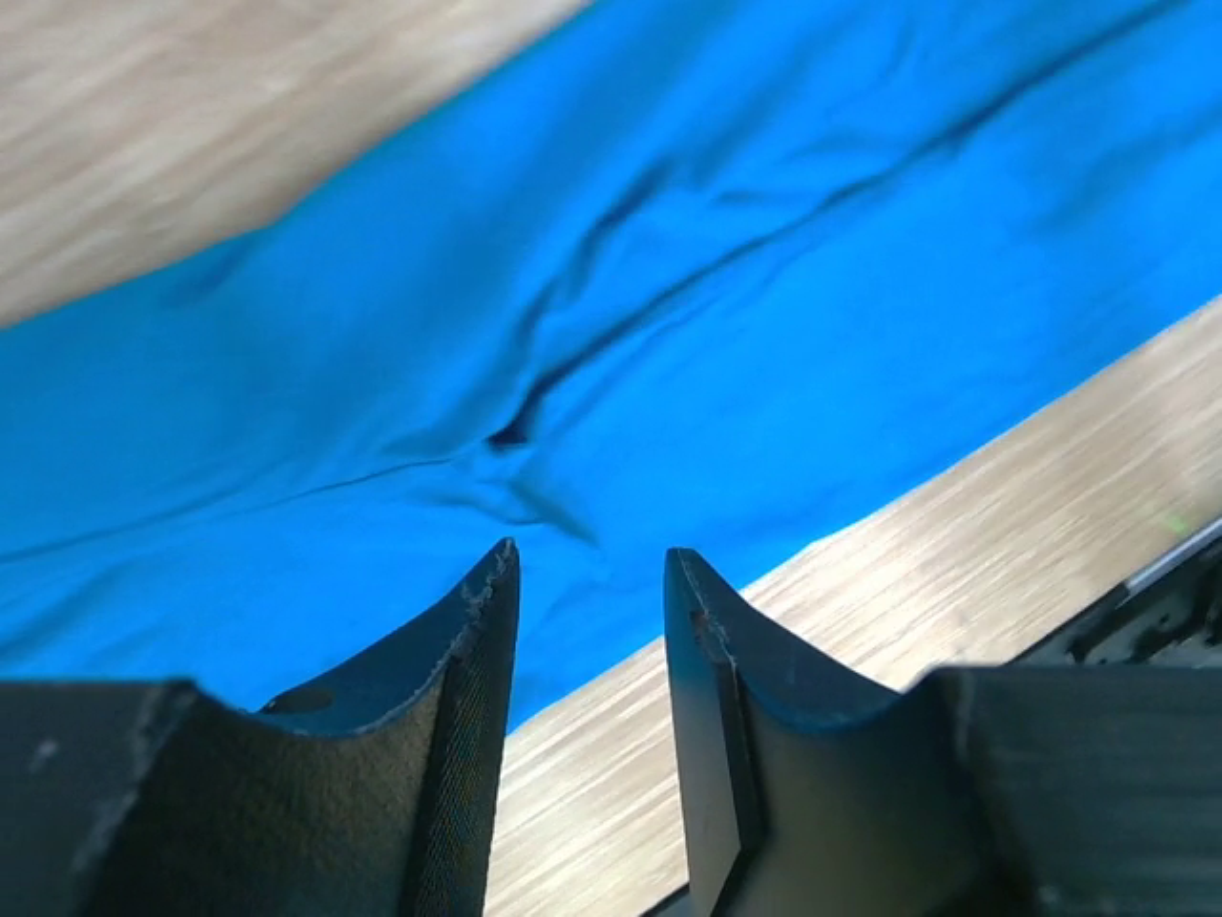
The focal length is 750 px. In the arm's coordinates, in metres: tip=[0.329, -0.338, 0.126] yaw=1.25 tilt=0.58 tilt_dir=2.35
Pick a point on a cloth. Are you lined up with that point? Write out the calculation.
Cloth: at (728, 266)
Going straight down, the gripper lands at: (506, 411)
Gap right in the picture ≈ 0.075 m
Gap up in the picture ≈ 0.043 m
Picture right, in the arm's axes = (cos(yaw), sin(yaw)) = (cos(1.25), sin(1.25)) = (0.315, 0.949)
Picture up, in the arm's axes = (-sin(yaw), cos(yaw)) = (-0.949, 0.315)
Move = gap right · picture right + gap up · picture up = 0.075 · (0.315, 0.949) + 0.043 · (-0.949, 0.315) = (-0.017, 0.085) m
Target = tip + move = (0.329, -0.338) + (-0.017, 0.085) = (0.312, -0.253) m
Distance to move = √((-0.017)² + 0.085²) = 0.087 m
Lined up (within 0.02 m)? 0.087 ≥ 0.02, so no
